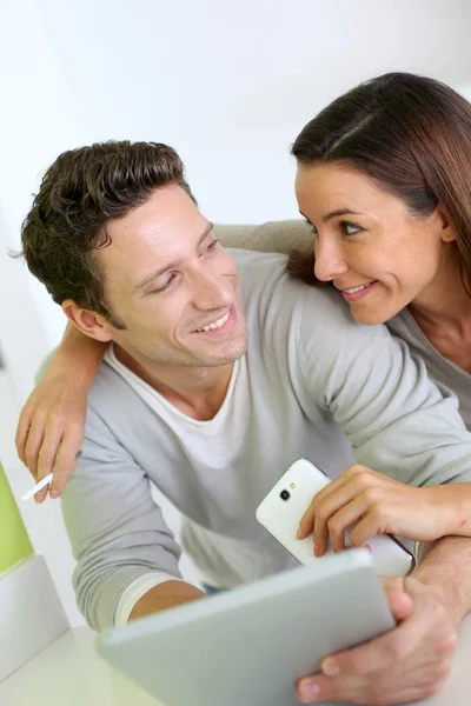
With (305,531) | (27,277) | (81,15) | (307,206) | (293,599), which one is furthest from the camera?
(81,15)

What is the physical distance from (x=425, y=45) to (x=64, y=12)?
4.03 feet

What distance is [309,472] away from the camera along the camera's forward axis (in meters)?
1.06

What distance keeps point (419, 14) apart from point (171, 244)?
5.95ft

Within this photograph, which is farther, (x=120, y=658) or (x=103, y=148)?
(x=103, y=148)

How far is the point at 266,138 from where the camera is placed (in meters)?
2.95

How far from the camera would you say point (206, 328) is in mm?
1246

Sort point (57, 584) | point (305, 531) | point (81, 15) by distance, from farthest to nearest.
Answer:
point (81, 15) > point (57, 584) > point (305, 531)

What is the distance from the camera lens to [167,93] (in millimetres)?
2980

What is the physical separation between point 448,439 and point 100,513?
0.55 metres

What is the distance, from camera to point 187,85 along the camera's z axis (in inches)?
116

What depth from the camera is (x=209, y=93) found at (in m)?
2.94

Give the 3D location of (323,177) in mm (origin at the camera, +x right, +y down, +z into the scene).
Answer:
(128, -257, 1204)

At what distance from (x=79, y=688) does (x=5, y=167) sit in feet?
5.56

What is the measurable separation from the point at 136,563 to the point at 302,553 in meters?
0.32

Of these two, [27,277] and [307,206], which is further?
[27,277]

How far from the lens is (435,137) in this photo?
117 cm

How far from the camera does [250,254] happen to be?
4.82 ft

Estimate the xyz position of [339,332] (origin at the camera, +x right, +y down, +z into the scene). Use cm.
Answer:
(16, -3, 123)

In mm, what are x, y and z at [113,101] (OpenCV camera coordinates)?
(-446, -921, 3023)

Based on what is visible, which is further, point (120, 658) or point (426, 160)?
point (426, 160)

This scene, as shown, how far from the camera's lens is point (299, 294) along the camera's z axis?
4.18 feet

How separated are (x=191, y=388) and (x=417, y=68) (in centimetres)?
177
